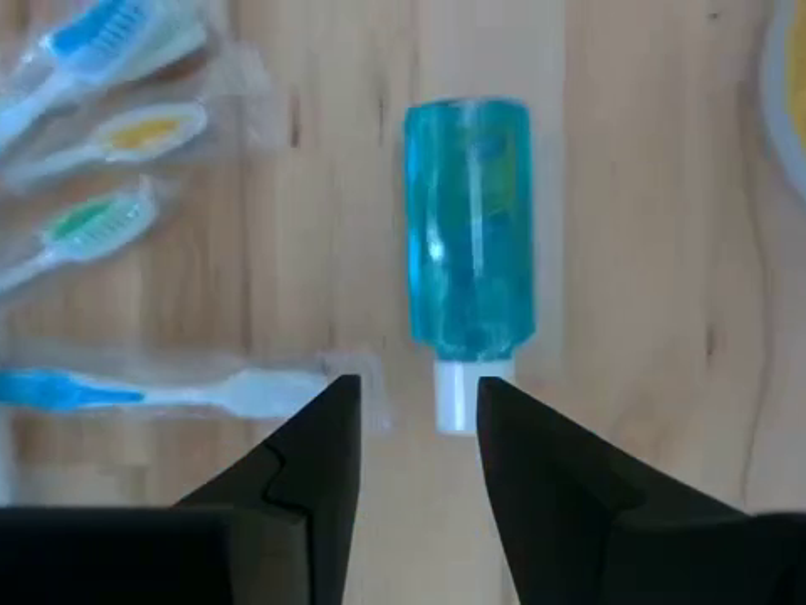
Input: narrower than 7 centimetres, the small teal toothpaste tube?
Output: yes
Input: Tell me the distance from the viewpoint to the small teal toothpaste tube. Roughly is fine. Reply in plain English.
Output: Its depth is about 14 centimetres.
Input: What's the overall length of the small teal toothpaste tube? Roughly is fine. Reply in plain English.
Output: It measures roughly 9 centimetres.
